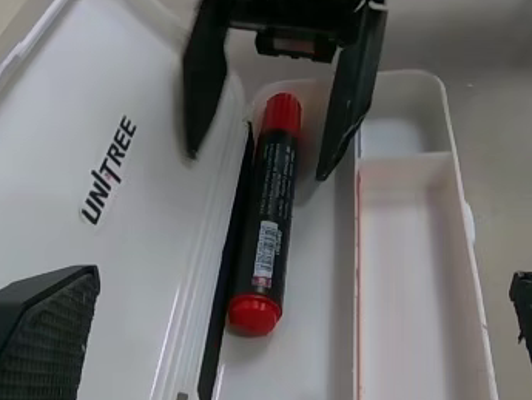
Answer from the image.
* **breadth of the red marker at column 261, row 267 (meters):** 0.017
